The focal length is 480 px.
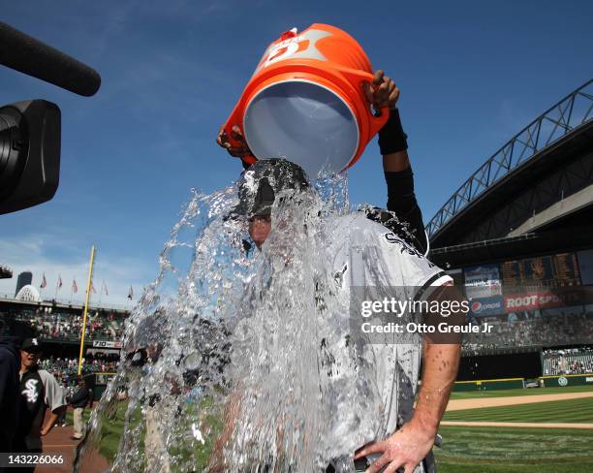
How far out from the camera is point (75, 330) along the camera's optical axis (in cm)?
4541

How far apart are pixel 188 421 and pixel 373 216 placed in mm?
1012

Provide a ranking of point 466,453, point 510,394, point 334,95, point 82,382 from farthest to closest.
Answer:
point 510,394
point 82,382
point 466,453
point 334,95

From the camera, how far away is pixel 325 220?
1715 millimetres

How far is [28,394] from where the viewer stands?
4.92 meters

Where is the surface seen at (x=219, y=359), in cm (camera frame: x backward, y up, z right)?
(-178, -46, -29)

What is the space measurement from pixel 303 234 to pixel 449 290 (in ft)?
1.68

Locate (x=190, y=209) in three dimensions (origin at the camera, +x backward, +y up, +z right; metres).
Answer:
(-2.10, 0.12, -0.47)

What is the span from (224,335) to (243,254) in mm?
347

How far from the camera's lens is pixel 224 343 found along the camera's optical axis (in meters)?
1.80

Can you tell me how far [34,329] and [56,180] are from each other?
5.61 meters

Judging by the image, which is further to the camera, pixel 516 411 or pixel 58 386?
pixel 516 411

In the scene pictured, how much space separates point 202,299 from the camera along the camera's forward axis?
1.98 meters

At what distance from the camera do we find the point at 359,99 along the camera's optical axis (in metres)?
1.68

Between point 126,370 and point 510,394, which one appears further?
point 510,394

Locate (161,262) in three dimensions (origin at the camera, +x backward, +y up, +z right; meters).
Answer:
(-2.05, -0.11, -0.58)

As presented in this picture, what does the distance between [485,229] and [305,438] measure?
38.3m

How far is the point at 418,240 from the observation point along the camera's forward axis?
6.10ft

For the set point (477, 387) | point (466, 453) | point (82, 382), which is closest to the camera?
point (466, 453)

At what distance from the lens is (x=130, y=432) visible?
177 centimetres

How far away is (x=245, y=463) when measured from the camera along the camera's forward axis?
4.79ft

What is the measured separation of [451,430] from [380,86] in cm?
1077

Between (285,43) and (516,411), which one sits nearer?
(285,43)
